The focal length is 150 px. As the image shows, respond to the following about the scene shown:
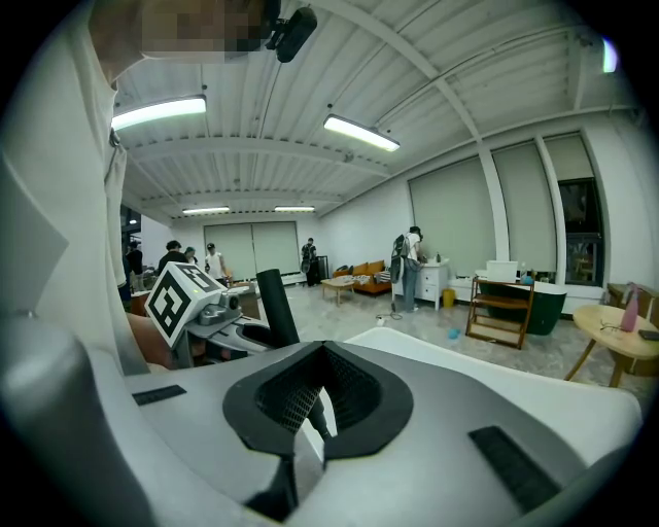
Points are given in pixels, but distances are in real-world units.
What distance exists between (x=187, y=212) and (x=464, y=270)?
243.71 inches

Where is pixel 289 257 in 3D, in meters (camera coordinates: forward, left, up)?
(5.534, 1.386, 0.218)

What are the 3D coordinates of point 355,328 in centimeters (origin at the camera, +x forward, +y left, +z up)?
(211.7, -39.5, -93.3)

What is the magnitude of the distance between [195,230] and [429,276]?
645.6 cm

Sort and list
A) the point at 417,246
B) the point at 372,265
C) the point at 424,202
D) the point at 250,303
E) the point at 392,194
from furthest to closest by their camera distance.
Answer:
1. the point at 372,265
2. the point at 392,194
3. the point at 424,202
4. the point at 417,246
5. the point at 250,303

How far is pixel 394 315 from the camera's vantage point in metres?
2.341

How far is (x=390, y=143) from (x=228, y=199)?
3.576m

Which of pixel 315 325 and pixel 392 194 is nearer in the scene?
pixel 315 325

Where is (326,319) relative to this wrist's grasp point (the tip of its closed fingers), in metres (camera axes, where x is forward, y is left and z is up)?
(2.419, 0.014, -0.884)

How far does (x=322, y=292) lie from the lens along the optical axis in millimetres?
4270

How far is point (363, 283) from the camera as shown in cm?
354.2

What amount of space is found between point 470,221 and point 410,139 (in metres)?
1.727

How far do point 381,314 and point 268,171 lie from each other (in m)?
3.440

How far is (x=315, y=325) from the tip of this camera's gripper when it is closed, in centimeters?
242.6

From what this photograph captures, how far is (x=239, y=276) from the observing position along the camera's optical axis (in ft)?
15.900

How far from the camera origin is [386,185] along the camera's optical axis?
3375 mm

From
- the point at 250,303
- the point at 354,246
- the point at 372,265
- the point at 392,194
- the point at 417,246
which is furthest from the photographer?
the point at 354,246

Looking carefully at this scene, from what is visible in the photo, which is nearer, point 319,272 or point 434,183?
point 434,183

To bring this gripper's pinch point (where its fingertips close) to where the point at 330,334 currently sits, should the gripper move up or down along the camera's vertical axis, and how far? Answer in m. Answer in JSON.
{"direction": "down", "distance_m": 0.920}

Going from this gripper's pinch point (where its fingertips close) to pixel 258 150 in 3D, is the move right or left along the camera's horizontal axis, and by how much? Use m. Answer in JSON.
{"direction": "left", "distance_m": 0.968}

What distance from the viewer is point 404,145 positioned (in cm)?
217.9

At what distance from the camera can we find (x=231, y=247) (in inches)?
184.76

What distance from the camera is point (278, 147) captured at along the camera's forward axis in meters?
1.910

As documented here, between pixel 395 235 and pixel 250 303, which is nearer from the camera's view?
pixel 250 303

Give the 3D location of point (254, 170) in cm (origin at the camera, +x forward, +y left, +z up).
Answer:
(260.6, 142.8, 182.7)

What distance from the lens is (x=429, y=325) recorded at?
1830mm

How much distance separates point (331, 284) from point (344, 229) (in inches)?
91.52
